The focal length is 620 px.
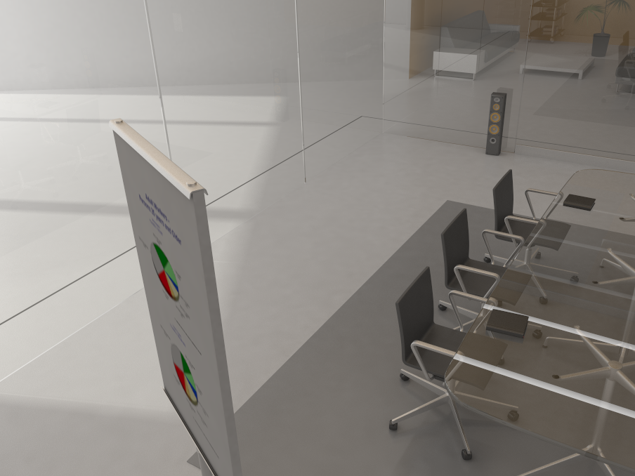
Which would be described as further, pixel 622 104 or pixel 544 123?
pixel 544 123

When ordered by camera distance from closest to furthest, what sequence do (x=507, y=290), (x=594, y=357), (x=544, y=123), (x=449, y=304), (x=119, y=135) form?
1. (x=119, y=135)
2. (x=594, y=357)
3. (x=507, y=290)
4. (x=449, y=304)
5. (x=544, y=123)

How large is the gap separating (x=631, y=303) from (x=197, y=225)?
271 centimetres

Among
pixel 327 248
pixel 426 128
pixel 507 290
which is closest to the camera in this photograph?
pixel 507 290

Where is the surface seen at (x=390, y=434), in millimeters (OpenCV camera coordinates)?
(412, 1106, 3495)

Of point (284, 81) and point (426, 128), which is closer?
point (284, 81)

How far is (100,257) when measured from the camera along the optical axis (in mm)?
4517

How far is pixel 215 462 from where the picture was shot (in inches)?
77.4

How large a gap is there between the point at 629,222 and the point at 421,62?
3951 millimetres

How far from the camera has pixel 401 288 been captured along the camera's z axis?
482cm

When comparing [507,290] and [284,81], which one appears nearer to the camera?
[507,290]

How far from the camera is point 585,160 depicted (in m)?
6.86

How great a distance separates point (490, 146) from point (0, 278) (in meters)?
5.34

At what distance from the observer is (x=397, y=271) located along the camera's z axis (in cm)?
504

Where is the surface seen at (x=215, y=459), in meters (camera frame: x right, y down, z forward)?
(-0.32, 0.70, 1.96)

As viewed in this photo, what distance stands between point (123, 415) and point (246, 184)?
8.78 ft

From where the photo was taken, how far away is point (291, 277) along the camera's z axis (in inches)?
198

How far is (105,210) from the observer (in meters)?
4.46

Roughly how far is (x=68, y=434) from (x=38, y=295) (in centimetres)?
101

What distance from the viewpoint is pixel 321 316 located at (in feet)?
14.9

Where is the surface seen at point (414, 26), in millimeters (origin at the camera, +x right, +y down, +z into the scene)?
(1129, -2474, 7270)

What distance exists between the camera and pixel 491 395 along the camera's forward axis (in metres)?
2.72

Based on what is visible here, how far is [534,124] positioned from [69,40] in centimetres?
505
